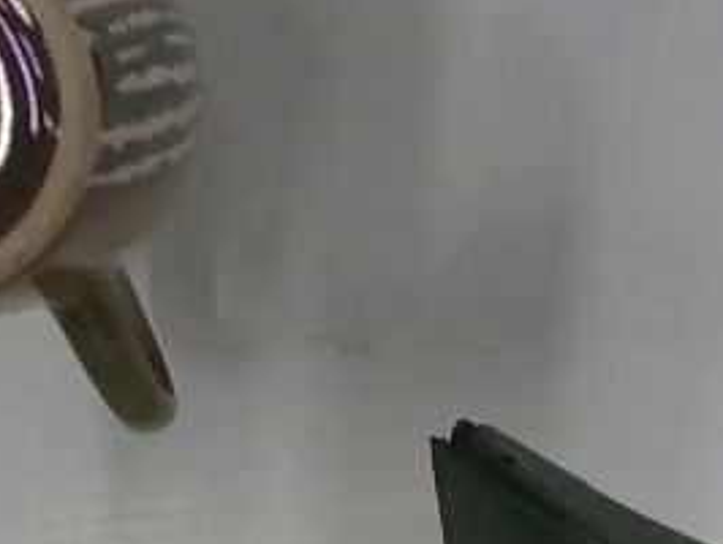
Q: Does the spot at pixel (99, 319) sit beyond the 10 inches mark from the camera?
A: No.
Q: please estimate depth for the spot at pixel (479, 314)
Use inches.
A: 8.3 inches.
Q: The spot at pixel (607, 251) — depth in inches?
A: 8.3 inches.
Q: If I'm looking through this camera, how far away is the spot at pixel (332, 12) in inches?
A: 7.7 inches.
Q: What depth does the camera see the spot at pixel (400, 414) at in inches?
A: 8.3 inches.
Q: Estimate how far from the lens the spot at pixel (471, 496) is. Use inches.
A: 5.4 inches.
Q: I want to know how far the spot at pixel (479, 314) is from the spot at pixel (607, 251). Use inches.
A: 1.1 inches.
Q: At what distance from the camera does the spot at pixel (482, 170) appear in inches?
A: 8.1 inches.
